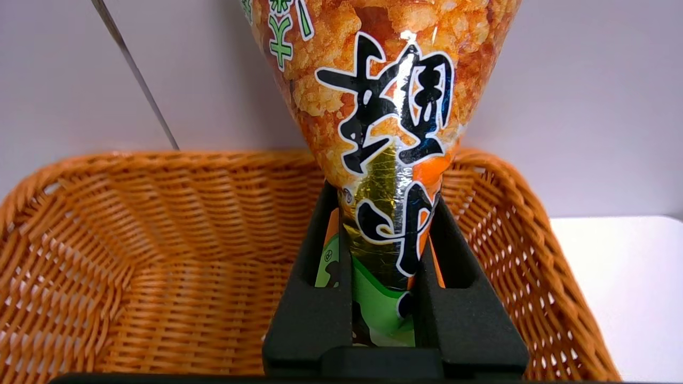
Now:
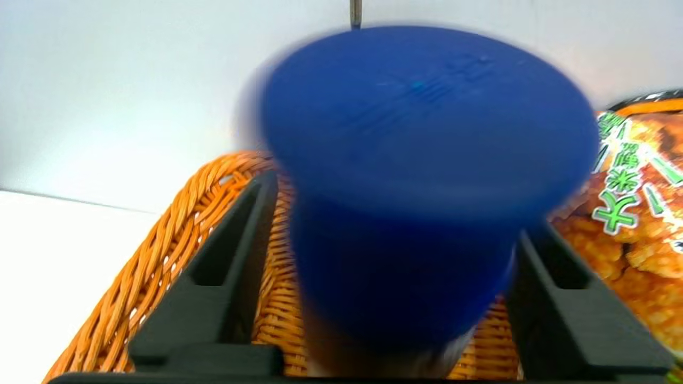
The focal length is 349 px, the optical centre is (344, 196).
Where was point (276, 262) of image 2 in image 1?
[131, 254]
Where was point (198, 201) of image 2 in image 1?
[21, 213]
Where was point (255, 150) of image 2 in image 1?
[81, 154]
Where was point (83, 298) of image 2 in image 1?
out of view
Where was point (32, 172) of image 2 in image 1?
out of view
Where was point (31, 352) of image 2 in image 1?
out of view
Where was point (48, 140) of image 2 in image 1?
out of view
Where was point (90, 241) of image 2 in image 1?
out of view
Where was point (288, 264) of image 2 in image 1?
[145, 253]
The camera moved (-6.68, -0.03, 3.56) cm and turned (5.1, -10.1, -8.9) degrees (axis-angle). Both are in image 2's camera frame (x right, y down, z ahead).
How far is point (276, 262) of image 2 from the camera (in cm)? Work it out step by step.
In image 1: (131, 254)
Lens distortion: small
Without the rotation = (131, 254) rotated by (-5.1, 10.1, 8.9) degrees = (198, 253)
Shift in x = 198 - 276 = -78 px
Pixels from centre = 198 - 344 = -146 px
Depth = (focal length × move right - pixels from centre × move ahead) / shift = (349 × (-6.68) - (-146) × 3.56) / (-78) = (-2331.32 - (-519.76)) / (-78) = -1811.56 / (-78) = 23.2 cm
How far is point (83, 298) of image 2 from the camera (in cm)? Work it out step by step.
In image 1: out of view, so can't triangulate
Depth ≈ 23.8 cm
